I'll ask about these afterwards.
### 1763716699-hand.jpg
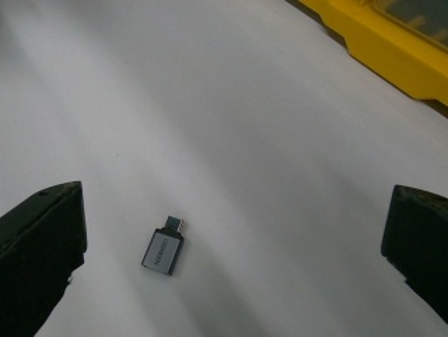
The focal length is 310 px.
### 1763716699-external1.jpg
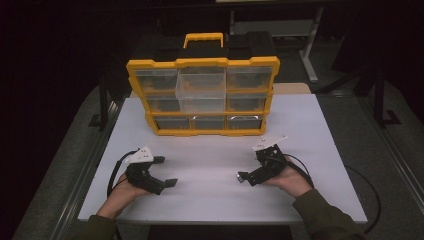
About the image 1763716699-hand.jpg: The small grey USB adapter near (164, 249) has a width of 0.6 inches.
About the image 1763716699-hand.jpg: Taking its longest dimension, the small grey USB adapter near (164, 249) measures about 1.0 inches.
